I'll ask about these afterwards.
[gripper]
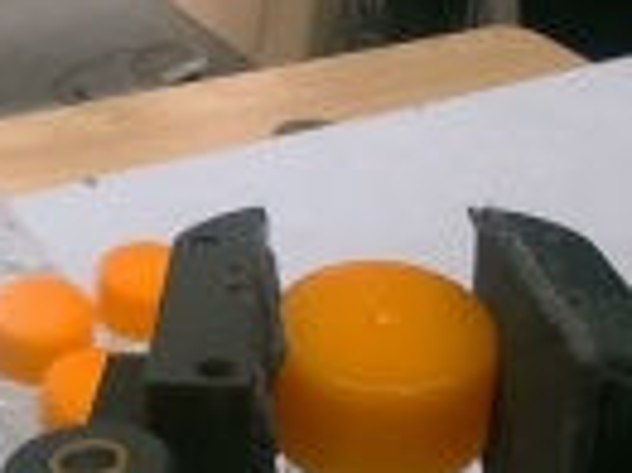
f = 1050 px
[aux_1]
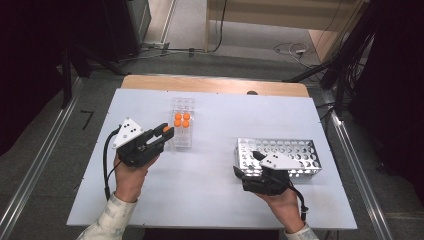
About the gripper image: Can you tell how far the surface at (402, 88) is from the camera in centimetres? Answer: 64.1
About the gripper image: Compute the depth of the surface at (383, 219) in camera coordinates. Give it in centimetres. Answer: 47.4
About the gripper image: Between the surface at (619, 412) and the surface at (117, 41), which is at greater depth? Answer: surface at (117, 41)
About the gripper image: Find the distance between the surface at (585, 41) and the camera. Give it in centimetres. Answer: 152.5
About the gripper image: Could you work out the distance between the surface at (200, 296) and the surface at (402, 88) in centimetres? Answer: 56.2
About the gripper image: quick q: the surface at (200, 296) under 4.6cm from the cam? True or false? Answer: false
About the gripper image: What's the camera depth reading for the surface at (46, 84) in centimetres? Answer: 197.3
